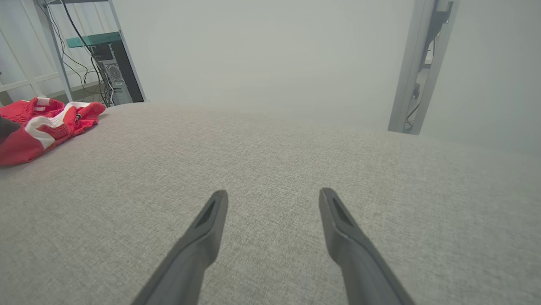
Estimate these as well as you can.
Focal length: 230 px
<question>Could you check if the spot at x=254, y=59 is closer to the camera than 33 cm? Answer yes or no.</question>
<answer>No</answer>
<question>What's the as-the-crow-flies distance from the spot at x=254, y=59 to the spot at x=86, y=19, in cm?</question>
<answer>That's roughly 264.8 cm.</answer>
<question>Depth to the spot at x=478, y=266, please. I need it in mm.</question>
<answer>Roughly 106 mm.</answer>
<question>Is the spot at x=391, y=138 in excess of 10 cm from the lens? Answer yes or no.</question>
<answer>Yes</answer>
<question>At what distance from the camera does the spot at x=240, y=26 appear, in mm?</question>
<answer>Maybe 629 mm.</answer>
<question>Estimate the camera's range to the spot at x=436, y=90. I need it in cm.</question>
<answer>About 47.4 cm.</answer>
